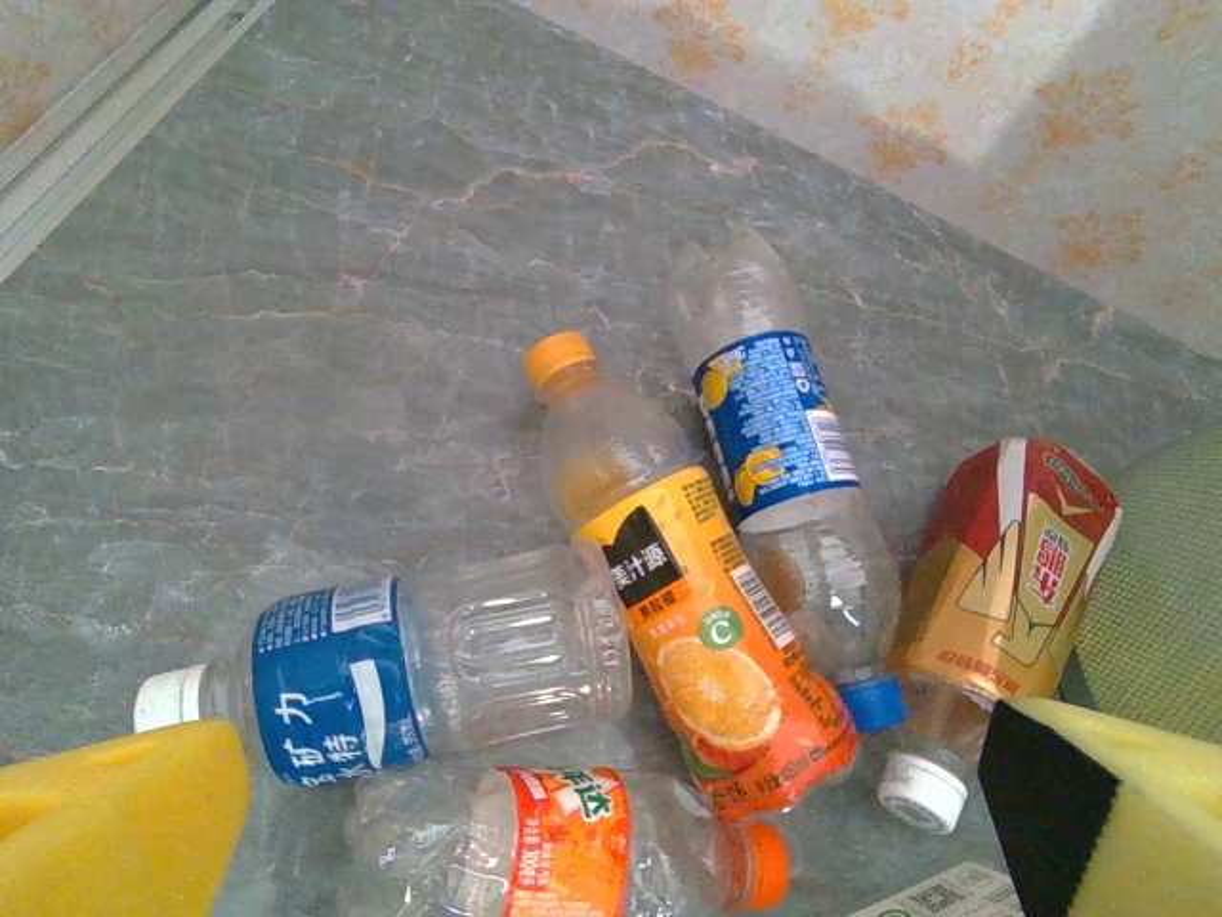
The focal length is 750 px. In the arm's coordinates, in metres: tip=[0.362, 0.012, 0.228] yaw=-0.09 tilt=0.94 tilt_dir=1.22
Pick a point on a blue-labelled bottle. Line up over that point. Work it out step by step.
Blue-labelled bottle: at (386, 677)
Going straight down, the gripper lands at: (449, 785)
Error right in the image ≈ -0.024 m
Error up in the image ≈ 0.031 m
Image right, in the arm's axes = (cos(yaw), sin(yaw)) = (cos(-0.09), sin(-0.09)) = (0.996, -0.090)
Image up, in the arm's axes = (-sin(yaw), cos(yaw)) = (0.090, 0.996)
Move = error right × image right + error up × image up = -0.024 × (0.996, -0.090) + 0.031 × (0.090, 0.996) = (-0.021, 0.033) m
New position = tip + move = (0.362, 0.012) + (-0.021, 0.033) = (0.341, 0.045) m
Distance to move = √((-0.021)² + 0.033²) = 0.039 m
Already lined up (within 0.02 m)? 0.039 ≥ 0.02, so no
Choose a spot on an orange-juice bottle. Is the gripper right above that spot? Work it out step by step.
Orange-juice bottle: at (705, 640)
Going straight down, the gripper lands at: (449, 785)
Error right in the image ≈ 0.088 m
Error up in the image ≈ 0.049 m
Image right, in the arm's axes = (cos(yaw), sin(yaw)) = (cos(-0.09), sin(-0.09)) = (0.996, -0.090)
Image up, in the arm's axes = (-sin(yaw), cos(yaw)) = (0.090, 0.996)
Move = error right × image right + error up × image up = 0.088 × (0.996, -0.090) + 0.049 × (0.090, 0.996) = (0.092, 0.041) m
New position = tip + move = (0.362, 0.012) + (0.092, 0.041) = (0.454, 0.053) m
Distance to move = √(0.092² + 0.041²) = 0.101 m
Lined up (within 0.02 m)? 0.101 ≥ 0.02, so no
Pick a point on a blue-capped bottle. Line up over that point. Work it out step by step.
Blue-capped bottle: at (781, 440)
Going straight down, the gripper lands at: (449, 785)
Error right in the image ≈ 0.128 m
Error up in the image ≈ 0.136 m
Image right, in the arm's axes = (cos(yaw), sin(yaw)) = (cos(-0.09), sin(-0.09)) = (0.996, -0.090)
Image up, in the arm's axes = (-sin(yaw), cos(yaw)) = (0.090, 0.996)
Move = error right × image right + error up × image up = 0.128 × (0.996, -0.090) + 0.136 × (0.090, 0.996) = (0.140, 0.124) m
New position = tip + move = (0.362, 0.012) + (0.140, 0.124) = (0.502, 0.136) m
Distance to move = √(0.140² + 0.124²) = 0.187 m
Already lined up (within 0.02 m)? 0.187 ≥ 0.02, so no
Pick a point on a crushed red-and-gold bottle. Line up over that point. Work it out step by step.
Crushed red-and-gold bottle: at (1007, 583)
Going straight down, the gripper lands at: (449, 785)
Error right in the image ≈ 0.223 m
Error up in the image ≈ 0.077 m
Image right, in the arm's axes = (cos(yaw), sin(yaw)) = (cos(-0.09), sin(-0.09)) = (0.996, -0.090)
Image up, in the arm's axes = (-sin(yaw), cos(yaw)) = (0.090, 0.996)
Move = error right × image right + error up × image up = 0.223 × (0.996, -0.090) + 0.077 × (0.090, 0.996) = (0.229, 0.057) m
New position = tip + move = (0.362, 0.012) + (0.229, 0.057) = (0.591, 0.069) m
Distance to move = √(0.229² + 0.057²) = 0.236 m
Already lined up (within 0.02 m)? 0.236 ≥ 0.02, so no
